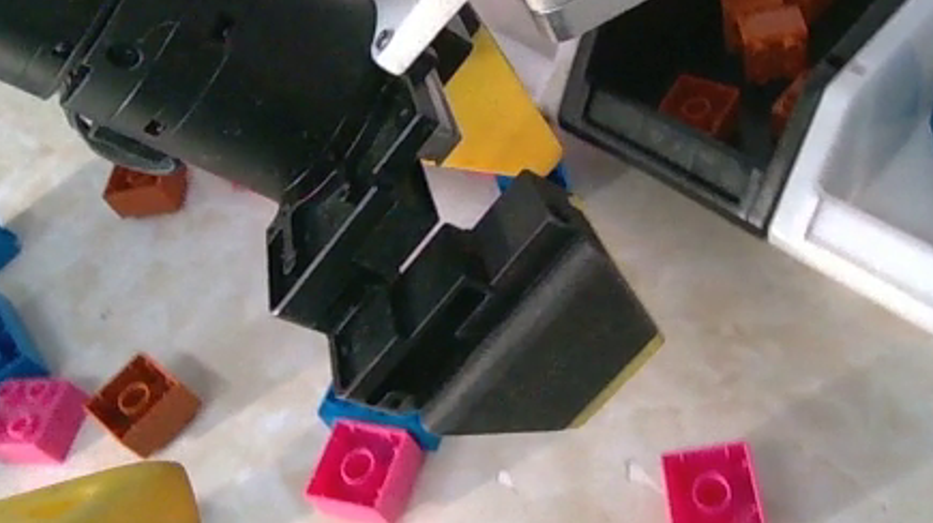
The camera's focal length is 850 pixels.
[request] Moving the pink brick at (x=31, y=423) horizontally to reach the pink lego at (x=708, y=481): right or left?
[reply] right
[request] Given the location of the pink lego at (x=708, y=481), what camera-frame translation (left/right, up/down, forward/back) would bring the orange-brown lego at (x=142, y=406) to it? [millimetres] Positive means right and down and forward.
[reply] (229, 10, -58)
